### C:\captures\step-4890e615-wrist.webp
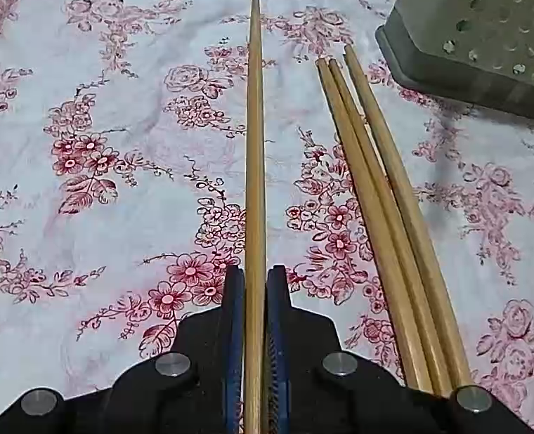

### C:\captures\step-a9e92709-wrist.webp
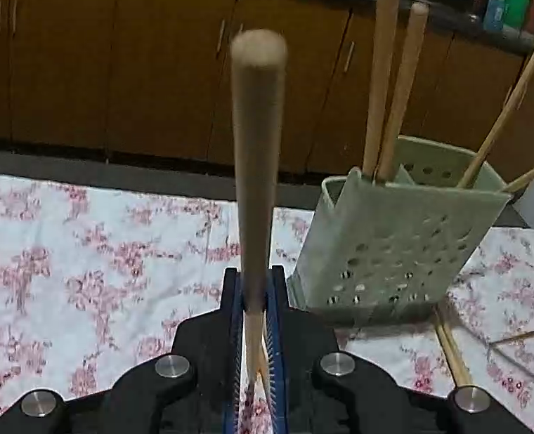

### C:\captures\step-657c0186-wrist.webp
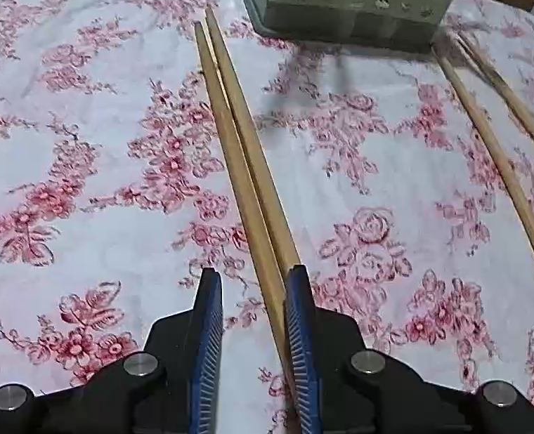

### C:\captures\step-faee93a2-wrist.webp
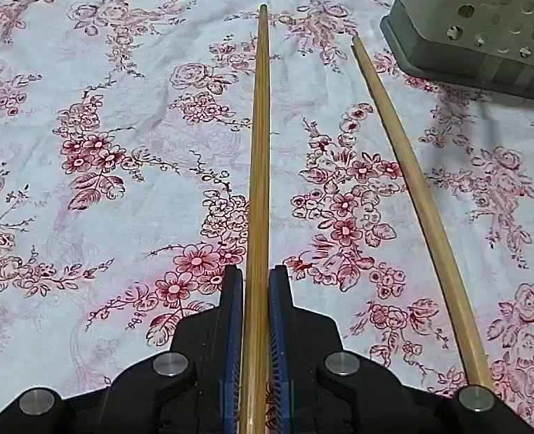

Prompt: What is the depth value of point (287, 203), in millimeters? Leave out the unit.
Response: 155

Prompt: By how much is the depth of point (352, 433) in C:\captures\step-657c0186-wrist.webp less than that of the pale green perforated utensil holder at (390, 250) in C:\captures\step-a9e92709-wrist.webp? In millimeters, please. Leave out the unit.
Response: 228

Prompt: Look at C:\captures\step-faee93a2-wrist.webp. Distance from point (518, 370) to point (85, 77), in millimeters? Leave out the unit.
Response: 212

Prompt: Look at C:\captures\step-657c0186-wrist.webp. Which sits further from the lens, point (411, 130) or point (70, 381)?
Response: point (411, 130)

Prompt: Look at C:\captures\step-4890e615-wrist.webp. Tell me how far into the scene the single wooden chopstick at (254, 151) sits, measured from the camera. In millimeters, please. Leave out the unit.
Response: 161

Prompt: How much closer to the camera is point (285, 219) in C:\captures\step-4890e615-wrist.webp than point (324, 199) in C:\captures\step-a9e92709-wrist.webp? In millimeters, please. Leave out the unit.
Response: 147

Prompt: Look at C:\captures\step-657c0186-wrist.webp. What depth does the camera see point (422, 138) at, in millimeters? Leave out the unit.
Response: 214

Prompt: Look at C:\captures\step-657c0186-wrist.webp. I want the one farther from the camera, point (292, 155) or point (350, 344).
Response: point (292, 155)

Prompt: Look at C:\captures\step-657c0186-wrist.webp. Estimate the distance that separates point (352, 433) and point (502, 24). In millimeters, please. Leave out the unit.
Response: 441

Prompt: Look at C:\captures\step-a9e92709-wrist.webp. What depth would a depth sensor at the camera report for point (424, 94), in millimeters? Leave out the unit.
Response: 1520

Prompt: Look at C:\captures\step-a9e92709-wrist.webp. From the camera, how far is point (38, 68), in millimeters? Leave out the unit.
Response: 1265

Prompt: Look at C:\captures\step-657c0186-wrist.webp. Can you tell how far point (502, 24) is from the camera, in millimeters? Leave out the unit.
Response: 366

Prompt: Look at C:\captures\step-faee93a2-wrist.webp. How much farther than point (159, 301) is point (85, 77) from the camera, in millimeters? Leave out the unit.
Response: 46

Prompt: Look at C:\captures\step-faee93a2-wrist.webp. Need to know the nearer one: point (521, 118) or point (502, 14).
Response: point (502, 14)

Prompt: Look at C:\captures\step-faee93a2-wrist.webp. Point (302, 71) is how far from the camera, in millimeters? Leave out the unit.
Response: 200

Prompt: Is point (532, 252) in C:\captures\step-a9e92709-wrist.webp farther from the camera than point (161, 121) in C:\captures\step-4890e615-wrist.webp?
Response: yep

